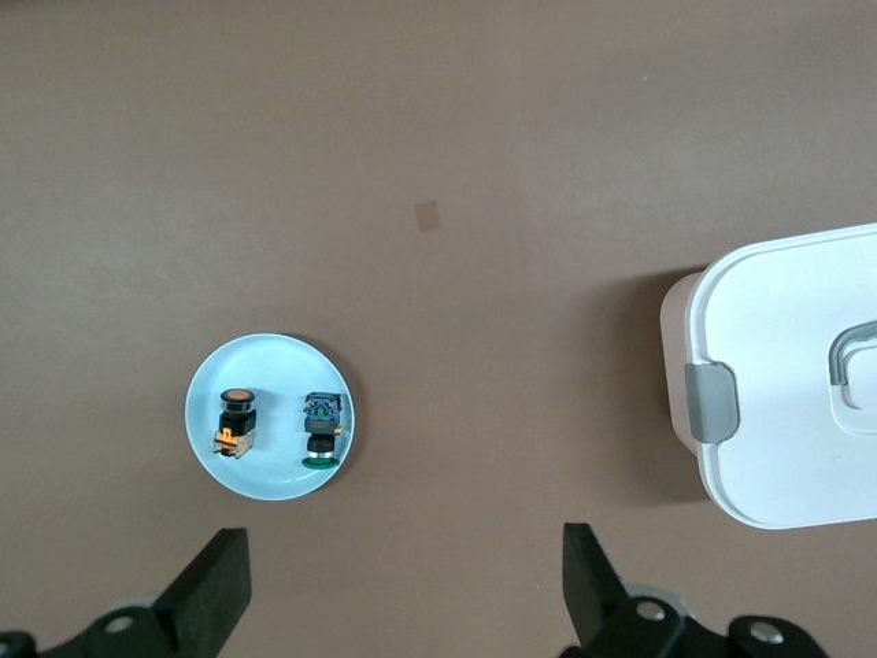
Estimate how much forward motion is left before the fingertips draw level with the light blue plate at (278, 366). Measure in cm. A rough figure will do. 41 centimeters from the fingertips.
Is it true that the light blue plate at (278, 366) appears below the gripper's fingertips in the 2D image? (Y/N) N.
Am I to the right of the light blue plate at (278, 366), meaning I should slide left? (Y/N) Y
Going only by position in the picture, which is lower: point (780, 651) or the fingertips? Point (780, 651) is lower in the picture.
